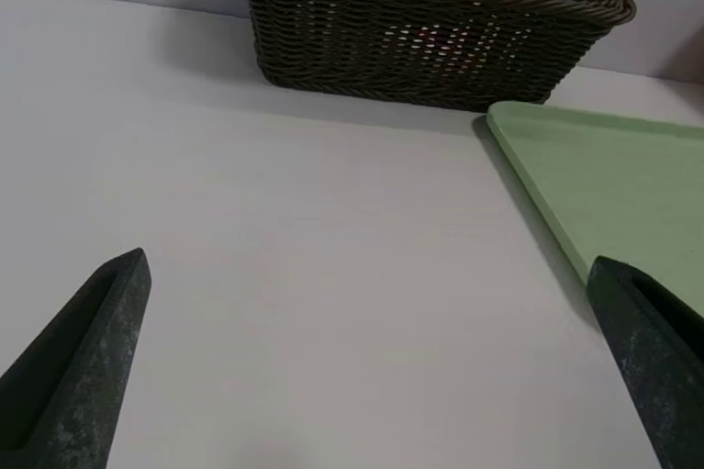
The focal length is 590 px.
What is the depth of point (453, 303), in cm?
28.9
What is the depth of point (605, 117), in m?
0.48
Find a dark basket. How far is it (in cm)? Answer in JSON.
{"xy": [424, 39], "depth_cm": 42.8}
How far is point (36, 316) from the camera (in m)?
0.24
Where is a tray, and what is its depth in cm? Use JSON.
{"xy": [699, 218], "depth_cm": 39.1}
